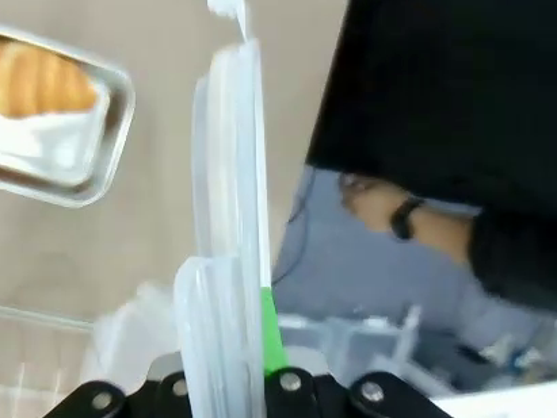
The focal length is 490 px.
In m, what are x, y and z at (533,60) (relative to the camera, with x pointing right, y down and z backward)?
(0.262, -0.150, -0.443)

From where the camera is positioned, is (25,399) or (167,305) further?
(25,399)

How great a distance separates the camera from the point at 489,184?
1.692ft

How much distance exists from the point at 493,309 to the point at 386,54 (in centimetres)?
207.3

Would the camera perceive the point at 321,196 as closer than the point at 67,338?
No

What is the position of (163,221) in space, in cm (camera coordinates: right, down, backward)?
(-12.0, 1.3, -50.6)

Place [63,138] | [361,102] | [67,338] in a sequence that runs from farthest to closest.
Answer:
[361,102]
[67,338]
[63,138]

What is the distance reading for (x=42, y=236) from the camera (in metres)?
0.446

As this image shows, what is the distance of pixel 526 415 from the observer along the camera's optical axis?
1034 millimetres

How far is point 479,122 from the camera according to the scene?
1.655 ft

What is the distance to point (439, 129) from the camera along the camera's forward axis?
0.552 m

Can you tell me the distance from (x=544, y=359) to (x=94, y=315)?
9.616ft

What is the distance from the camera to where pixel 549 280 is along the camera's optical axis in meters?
0.458

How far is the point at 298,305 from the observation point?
1.697 meters

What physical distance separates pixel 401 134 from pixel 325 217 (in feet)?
3.562

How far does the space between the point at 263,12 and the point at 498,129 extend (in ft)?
0.931

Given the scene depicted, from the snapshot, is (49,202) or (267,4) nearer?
(49,202)

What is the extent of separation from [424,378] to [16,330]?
176.1cm

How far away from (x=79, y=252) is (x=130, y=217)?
0.064m

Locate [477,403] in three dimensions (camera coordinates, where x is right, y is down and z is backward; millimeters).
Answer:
(410, 390, -894)

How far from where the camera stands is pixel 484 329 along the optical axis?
230.6 centimetres

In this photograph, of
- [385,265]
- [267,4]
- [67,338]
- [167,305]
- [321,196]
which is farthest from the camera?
[385,265]

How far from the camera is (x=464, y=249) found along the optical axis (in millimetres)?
563
